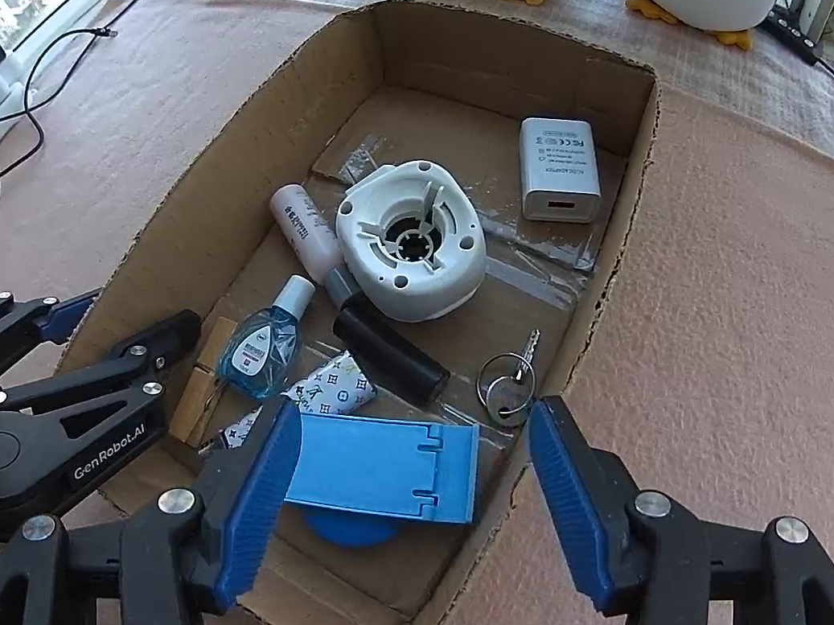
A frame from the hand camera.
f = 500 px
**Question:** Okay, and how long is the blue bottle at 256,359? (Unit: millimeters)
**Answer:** approximately 56 millimeters

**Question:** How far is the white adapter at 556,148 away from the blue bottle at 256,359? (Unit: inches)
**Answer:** approximately 6.3 inches

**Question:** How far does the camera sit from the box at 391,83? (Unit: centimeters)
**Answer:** approximately 28.7 centimeters

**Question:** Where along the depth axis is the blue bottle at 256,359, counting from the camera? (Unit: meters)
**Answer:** approximately 0.194 meters

